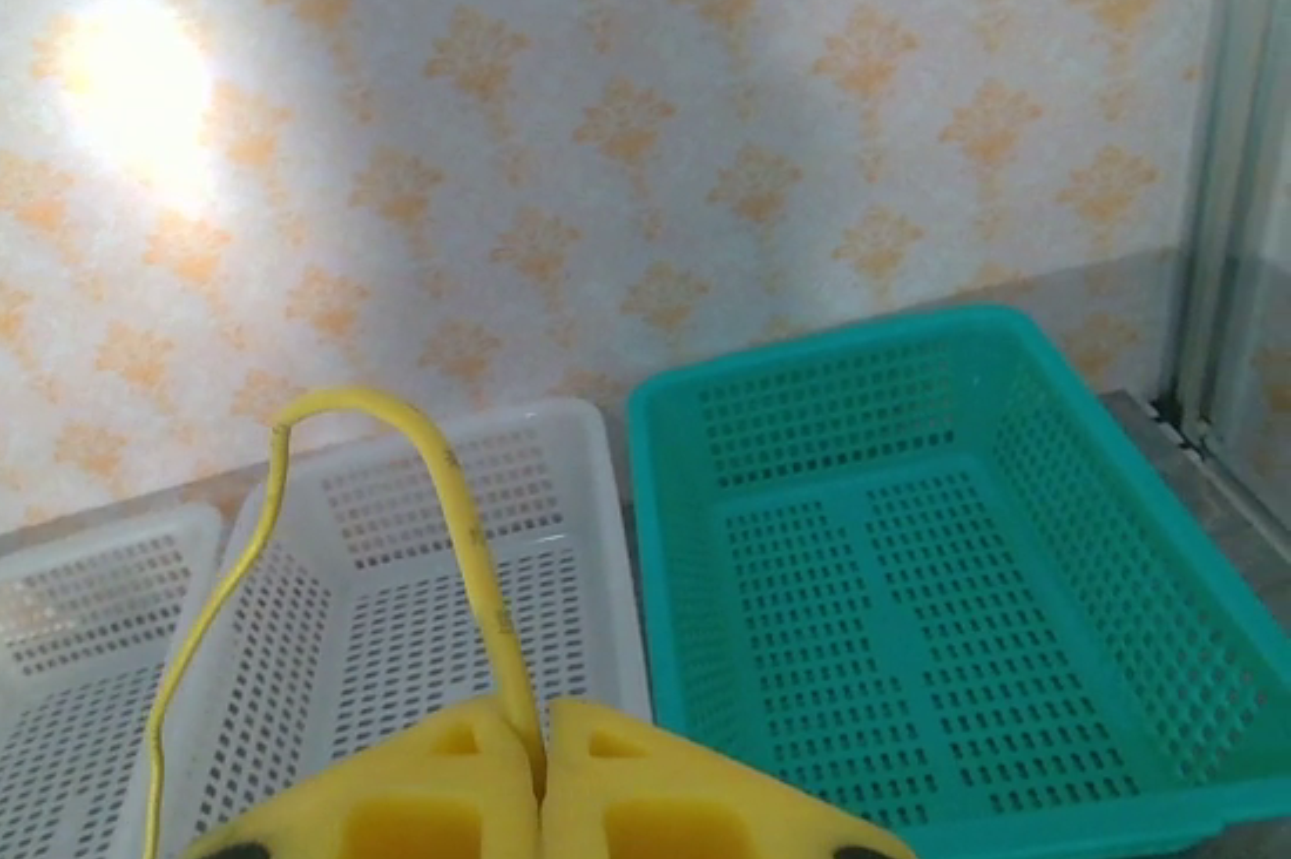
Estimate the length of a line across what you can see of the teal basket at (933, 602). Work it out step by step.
Real size: about 26.4 cm
Opposite edges: (648, 630), (1223, 560)
Apparent size = sqrt((1223 - 648)^2 + (630 - 560)^2) = 579 px
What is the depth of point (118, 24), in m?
0.501
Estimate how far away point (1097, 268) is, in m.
0.610
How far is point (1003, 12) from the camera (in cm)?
51.3
